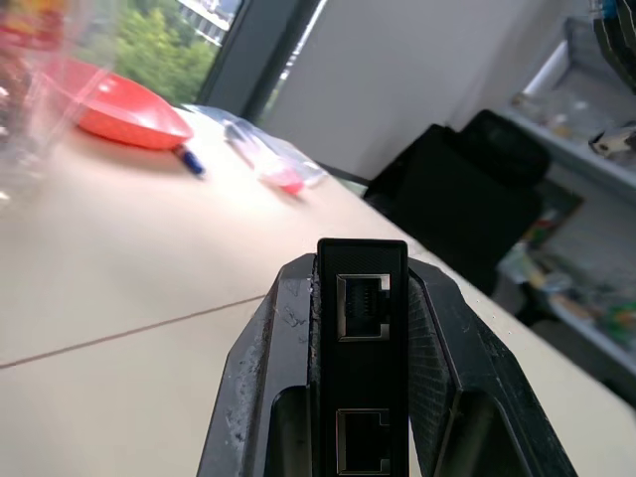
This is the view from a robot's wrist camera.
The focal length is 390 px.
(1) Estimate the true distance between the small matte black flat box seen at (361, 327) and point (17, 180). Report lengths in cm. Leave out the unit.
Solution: 28.2
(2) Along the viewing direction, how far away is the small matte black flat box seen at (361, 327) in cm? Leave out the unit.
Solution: 8.1
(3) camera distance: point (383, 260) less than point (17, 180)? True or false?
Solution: true
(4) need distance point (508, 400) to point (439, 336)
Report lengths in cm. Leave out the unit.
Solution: 1.4
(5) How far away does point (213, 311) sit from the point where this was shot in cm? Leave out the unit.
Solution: 26.1
